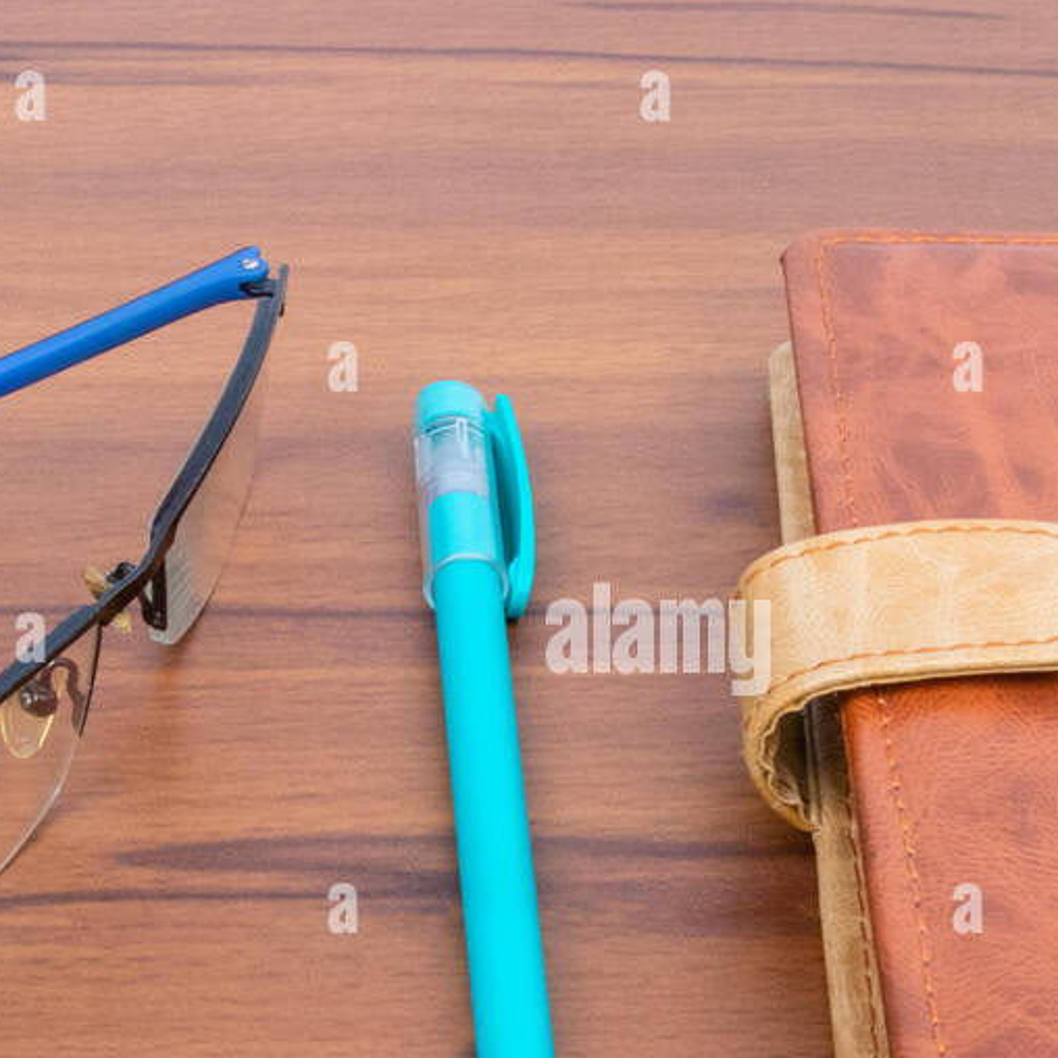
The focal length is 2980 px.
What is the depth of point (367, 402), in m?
0.473
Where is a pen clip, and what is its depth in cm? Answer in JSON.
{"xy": [513, 505], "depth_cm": 44.7}
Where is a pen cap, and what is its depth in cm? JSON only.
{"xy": [471, 490], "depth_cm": 43.9}
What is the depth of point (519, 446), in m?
0.451
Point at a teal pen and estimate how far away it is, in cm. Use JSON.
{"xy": [488, 769], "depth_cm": 41.2}
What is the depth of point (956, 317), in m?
0.443
